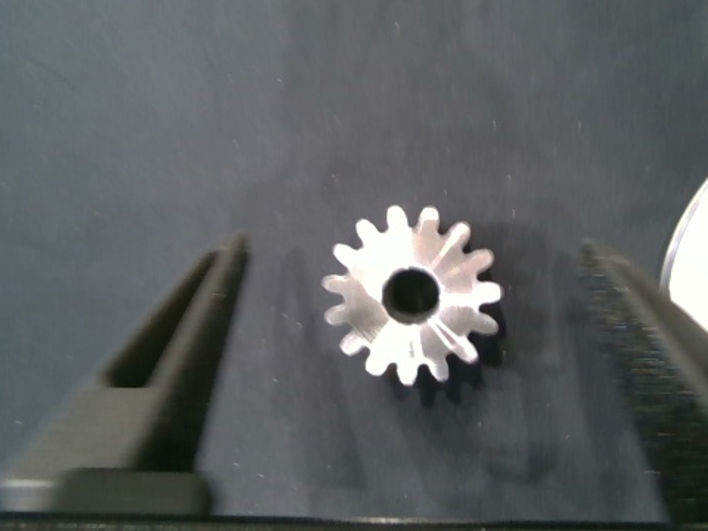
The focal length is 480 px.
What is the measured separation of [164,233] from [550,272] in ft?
0.459

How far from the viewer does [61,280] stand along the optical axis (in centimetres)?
18.9

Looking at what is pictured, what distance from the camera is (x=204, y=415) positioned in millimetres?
94

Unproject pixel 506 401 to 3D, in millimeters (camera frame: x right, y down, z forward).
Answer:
(53, 47, 163)

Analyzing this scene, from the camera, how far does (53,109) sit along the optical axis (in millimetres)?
188

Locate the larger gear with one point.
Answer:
(415,295)

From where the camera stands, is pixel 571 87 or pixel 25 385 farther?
pixel 25 385

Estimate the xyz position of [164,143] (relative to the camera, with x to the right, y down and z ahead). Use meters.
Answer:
(-0.071, -0.046, 0.181)

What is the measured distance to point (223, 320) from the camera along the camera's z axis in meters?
0.102

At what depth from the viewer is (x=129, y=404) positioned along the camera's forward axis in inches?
2.94

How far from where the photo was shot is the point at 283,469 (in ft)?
0.578

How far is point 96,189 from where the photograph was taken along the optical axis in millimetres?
186

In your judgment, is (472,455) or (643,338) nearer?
(643,338)

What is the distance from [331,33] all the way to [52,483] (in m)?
0.157

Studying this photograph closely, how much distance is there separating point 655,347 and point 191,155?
0.522 feet

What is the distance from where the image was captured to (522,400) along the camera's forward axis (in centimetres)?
16.2

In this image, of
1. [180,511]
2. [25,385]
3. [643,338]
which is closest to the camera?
[180,511]

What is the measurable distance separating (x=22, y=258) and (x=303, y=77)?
0.131 metres
